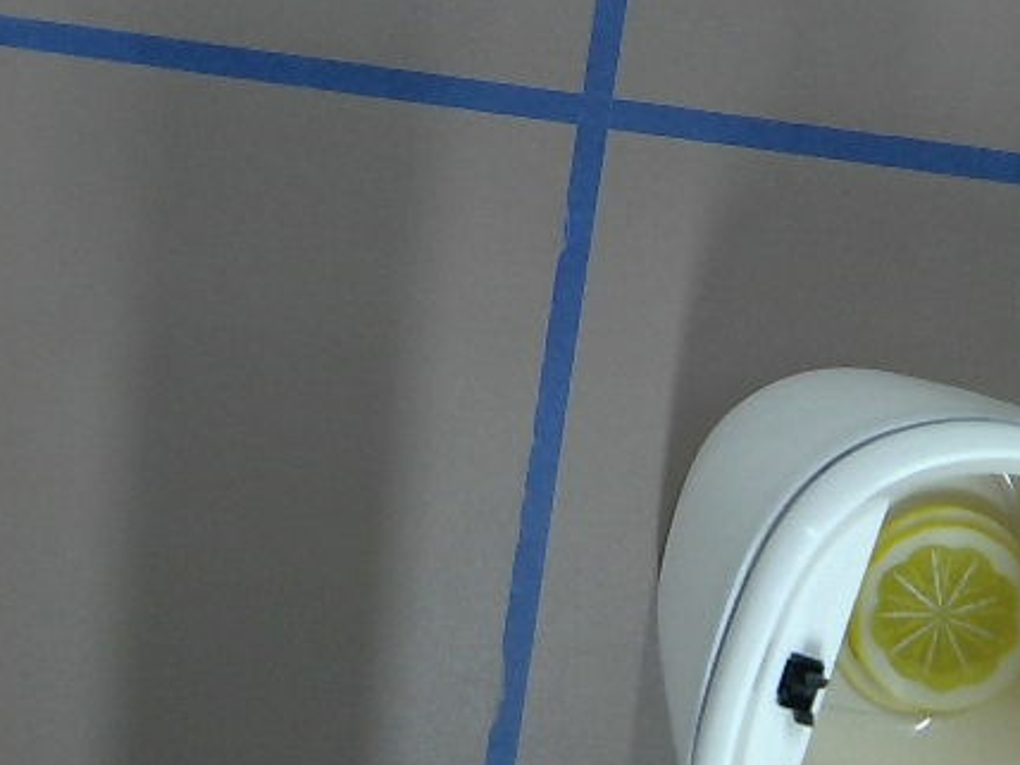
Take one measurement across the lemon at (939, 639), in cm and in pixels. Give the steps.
Actual size ≈ 6.7 cm
Edge pixels: (915, 714), (982, 512)
Apparent size = √((982 − 915)² + (714 − 512)²) = 213 px
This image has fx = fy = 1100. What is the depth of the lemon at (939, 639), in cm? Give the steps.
Depth = focal length × actual size ÷ apparent size = 1100 × 6.7 ÷ 213 = 34.6 cm
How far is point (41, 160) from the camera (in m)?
0.363
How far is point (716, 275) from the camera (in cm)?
35.9
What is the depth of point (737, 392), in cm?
36.1
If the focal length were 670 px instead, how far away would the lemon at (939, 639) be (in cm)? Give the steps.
Depth = focal length × actual size ÷ apparent size = 670 × 6.7 ÷ 213 = 21.1 cm
